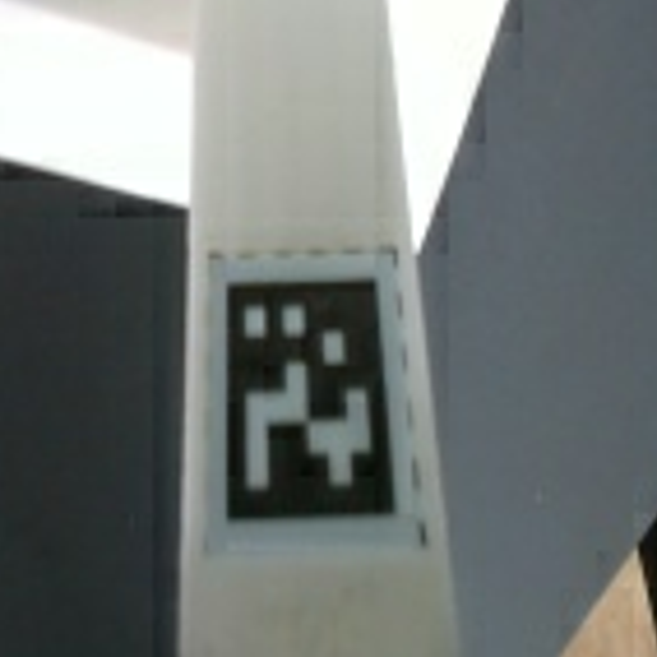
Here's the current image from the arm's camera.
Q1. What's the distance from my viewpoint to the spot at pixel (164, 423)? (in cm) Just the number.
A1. 27

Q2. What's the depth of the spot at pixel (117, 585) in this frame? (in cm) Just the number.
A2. 32

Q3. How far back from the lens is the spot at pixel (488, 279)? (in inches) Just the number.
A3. 10

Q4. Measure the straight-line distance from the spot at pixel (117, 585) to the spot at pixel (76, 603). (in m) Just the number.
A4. 0.02

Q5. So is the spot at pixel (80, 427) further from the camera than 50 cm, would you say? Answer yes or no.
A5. no

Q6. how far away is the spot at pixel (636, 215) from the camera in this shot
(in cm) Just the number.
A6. 24

